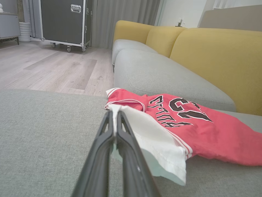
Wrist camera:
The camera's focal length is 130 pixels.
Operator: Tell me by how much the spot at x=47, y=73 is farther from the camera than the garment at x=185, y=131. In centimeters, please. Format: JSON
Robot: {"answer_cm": 107.8}
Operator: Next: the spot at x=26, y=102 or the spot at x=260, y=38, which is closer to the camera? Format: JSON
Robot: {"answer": "spot at x=26, y=102"}
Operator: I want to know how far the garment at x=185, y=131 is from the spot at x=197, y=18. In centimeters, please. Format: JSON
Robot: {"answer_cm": 193.6}
